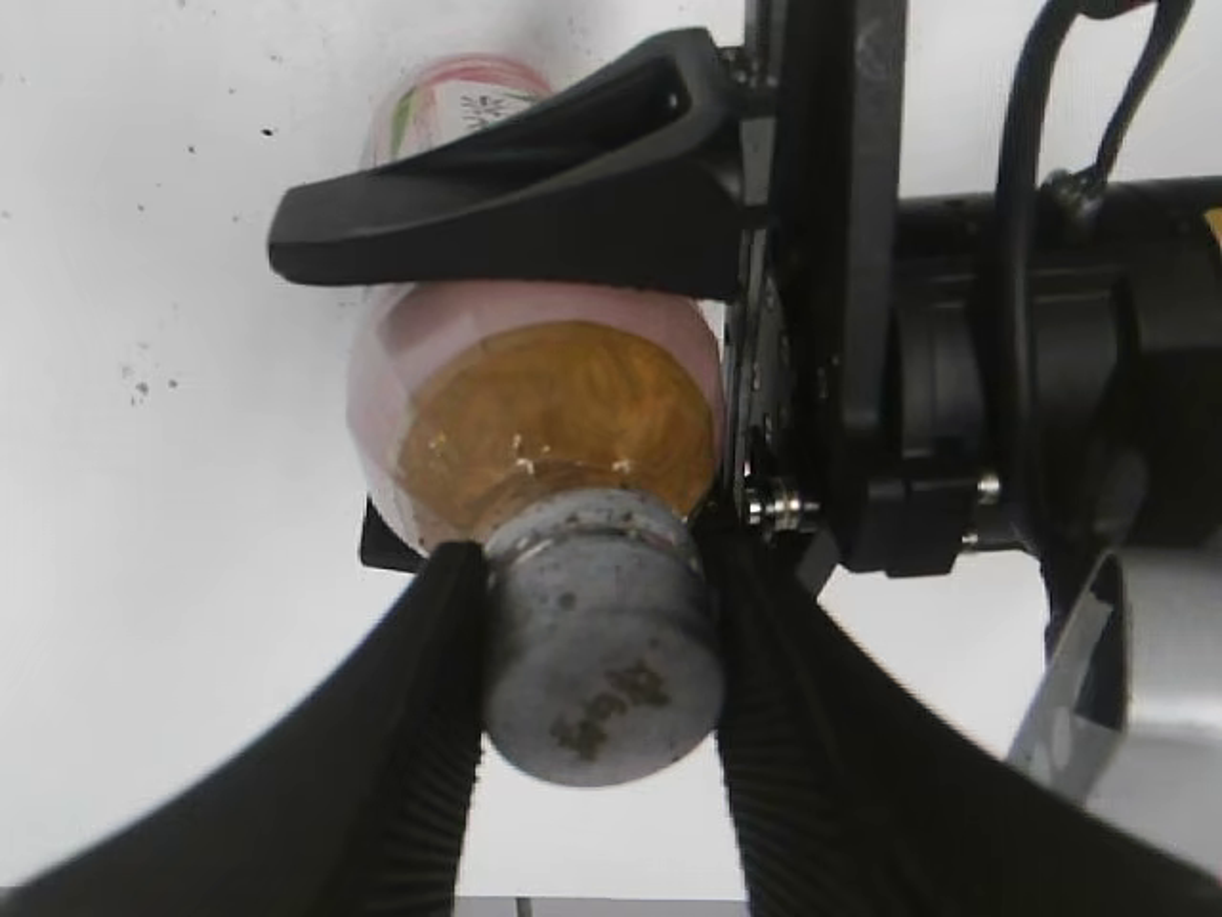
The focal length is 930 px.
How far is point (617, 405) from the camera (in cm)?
13.2
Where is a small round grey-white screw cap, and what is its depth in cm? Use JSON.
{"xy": [596, 660], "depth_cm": 10.2}
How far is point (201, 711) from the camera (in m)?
0.389
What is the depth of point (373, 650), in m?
0.091
